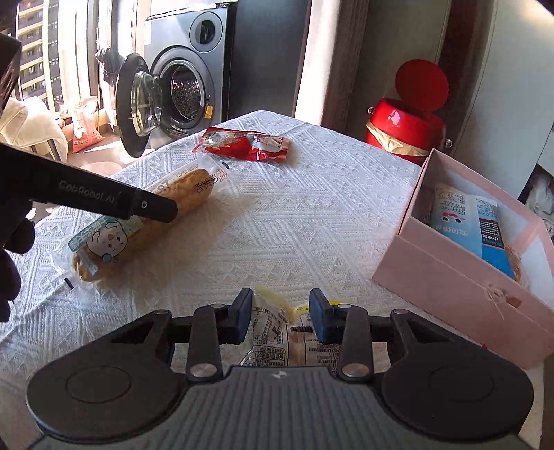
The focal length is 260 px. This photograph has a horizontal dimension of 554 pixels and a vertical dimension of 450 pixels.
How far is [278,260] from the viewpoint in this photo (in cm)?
20.9

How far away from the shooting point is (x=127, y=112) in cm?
81.5

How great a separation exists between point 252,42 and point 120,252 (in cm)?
91.6

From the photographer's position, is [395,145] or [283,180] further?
[395,145]

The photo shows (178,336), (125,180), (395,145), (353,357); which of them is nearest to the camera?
(353,357)

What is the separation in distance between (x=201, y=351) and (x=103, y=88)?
2181mm

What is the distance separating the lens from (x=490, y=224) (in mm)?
200

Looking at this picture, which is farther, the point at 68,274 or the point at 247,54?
the point at 247,54

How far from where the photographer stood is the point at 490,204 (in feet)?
0.754

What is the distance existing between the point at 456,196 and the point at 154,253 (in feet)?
1.040

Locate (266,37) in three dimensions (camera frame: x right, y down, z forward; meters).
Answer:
(-0.047, -0.683, 0.709)

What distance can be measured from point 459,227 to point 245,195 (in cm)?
21.7

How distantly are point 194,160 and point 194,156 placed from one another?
0.012m

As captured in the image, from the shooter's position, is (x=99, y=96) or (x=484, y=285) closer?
(x=484, y=285)

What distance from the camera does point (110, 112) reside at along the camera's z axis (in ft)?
4.940

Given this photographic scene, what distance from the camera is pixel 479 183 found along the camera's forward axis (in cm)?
25.8

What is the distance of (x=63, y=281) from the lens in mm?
158

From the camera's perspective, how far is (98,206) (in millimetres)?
118

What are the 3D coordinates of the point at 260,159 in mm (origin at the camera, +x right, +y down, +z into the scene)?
(-24, -94, 315)

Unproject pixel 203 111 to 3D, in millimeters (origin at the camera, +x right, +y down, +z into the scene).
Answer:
(-346, -552, 1043)

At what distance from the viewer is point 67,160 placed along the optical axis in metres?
1.310

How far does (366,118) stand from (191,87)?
830mm

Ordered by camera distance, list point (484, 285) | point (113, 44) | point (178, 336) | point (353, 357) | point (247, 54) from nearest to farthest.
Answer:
point (353, 357) < point (178, 336) < point (484, 285) < point (247, 54) < point (113, 44)
